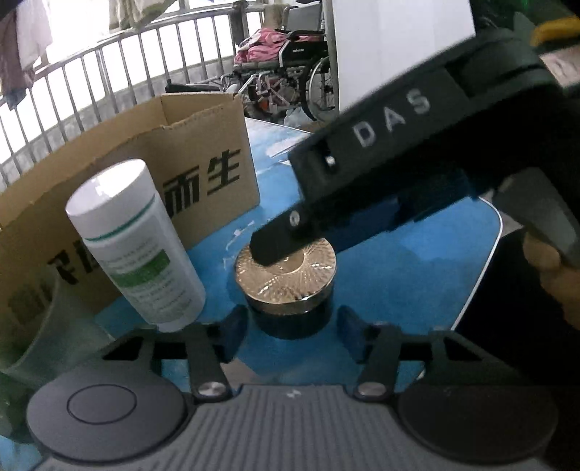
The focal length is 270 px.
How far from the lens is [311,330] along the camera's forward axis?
14.6 cm

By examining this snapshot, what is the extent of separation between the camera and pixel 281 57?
1.22 meters

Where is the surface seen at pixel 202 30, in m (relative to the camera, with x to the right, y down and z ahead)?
(-0.686, -1.727, 1.527)

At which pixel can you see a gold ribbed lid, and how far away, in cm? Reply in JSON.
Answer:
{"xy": [285, 272], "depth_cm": 12.8}

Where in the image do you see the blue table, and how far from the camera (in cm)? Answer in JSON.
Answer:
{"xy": [417, 272], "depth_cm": 17.7}

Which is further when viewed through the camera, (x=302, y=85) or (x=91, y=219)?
(x=302, y=85)

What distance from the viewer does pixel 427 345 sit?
82 millimetres

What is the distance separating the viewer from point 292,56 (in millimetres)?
1263

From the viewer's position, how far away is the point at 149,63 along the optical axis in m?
1.48

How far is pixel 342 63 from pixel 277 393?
151.1 centimetres

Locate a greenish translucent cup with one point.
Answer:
(44,326)

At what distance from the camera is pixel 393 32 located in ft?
2.85

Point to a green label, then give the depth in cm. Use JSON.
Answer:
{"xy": [143, 271], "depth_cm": 12.3}

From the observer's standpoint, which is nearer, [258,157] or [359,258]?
[359,258]

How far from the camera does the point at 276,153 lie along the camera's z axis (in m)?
0.33

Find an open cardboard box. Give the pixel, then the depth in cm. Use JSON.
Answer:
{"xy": [203, 145], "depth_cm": 18.3}

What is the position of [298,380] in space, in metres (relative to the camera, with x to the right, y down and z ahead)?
(0.004, 0.068, 0.134)

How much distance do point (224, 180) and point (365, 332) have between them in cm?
16.7

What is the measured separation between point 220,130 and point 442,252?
7.61 inches

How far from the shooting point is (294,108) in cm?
148.9

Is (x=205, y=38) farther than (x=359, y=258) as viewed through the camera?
Yes

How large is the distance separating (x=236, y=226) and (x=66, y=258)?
0.14 m
